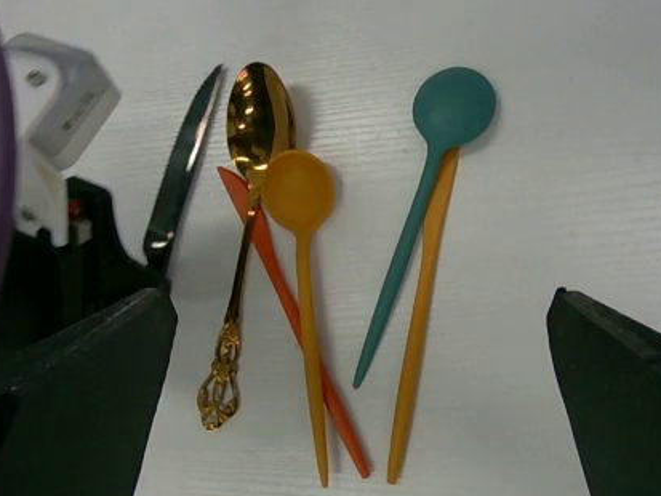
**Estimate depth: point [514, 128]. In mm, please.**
roughly 311 mm

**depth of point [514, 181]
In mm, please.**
roughly 311 mm

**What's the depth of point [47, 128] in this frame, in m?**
roughly 0.221 m

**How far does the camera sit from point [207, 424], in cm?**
roughly 36.2 cm

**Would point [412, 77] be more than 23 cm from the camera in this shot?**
yes

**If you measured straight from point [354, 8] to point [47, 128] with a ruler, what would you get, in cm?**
roughly 18.7 cm

